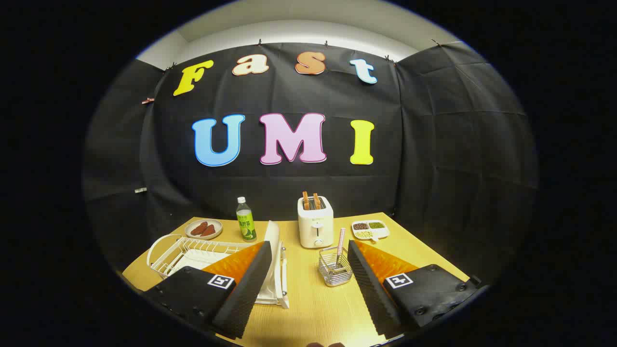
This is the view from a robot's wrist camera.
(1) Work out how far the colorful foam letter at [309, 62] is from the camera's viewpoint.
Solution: ~28.2 inches
